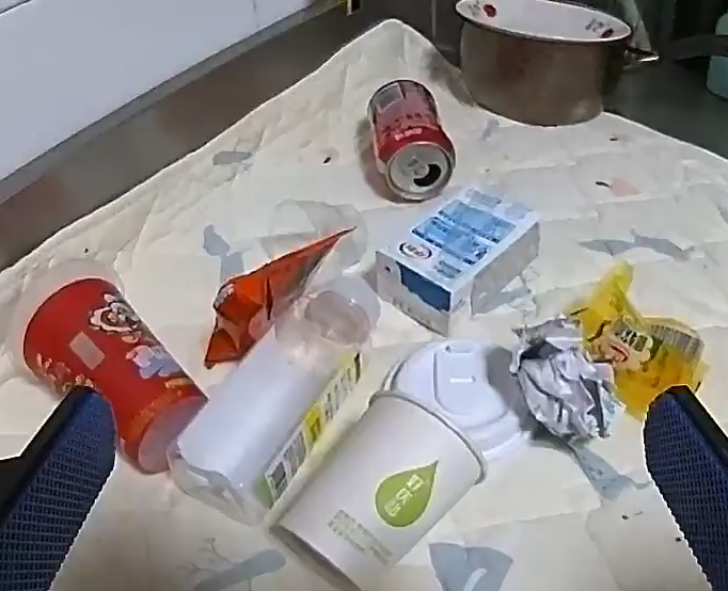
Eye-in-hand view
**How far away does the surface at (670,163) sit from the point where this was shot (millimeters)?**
557mm

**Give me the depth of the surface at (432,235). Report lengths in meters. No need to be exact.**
0.44m

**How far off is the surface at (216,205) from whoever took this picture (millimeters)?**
539mm

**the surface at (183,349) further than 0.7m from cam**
no

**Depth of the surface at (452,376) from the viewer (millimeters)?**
381mm

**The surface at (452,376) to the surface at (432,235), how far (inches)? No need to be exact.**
4in

